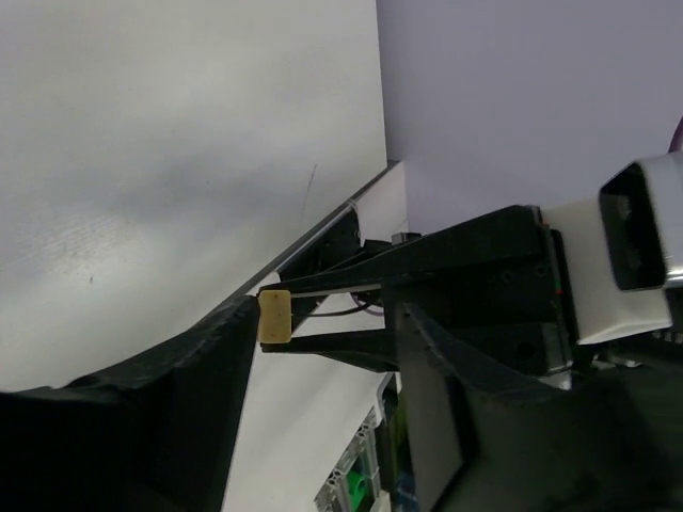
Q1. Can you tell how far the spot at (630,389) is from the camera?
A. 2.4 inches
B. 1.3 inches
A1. B

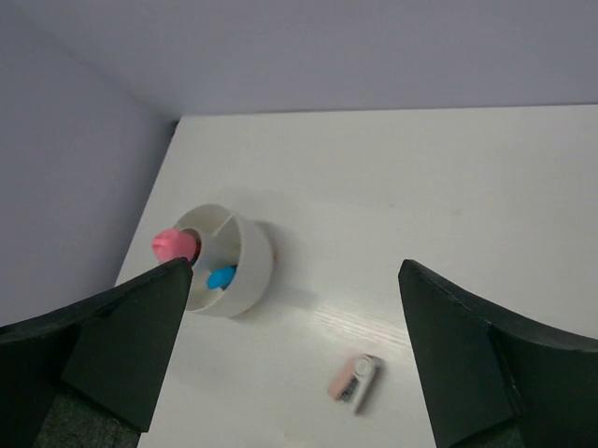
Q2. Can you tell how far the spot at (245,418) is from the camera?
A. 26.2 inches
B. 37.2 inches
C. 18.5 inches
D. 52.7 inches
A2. C

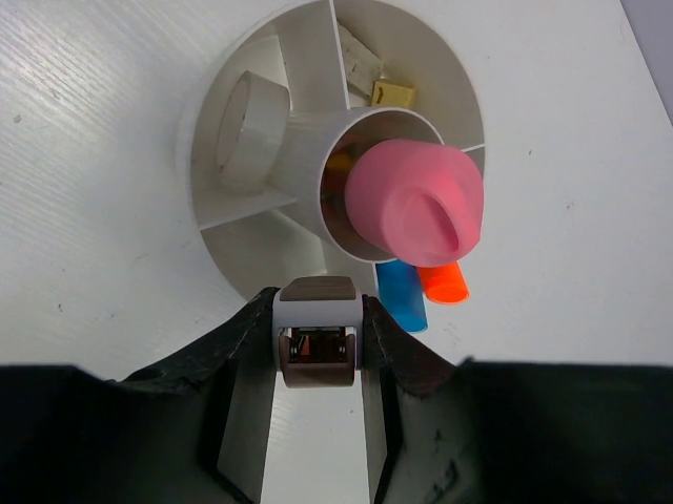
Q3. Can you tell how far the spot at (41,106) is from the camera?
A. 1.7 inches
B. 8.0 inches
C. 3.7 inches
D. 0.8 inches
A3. B

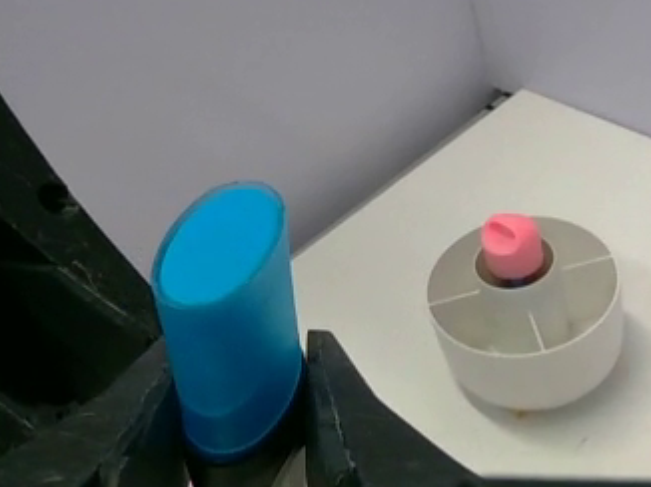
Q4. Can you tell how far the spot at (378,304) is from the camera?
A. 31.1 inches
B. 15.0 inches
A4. A

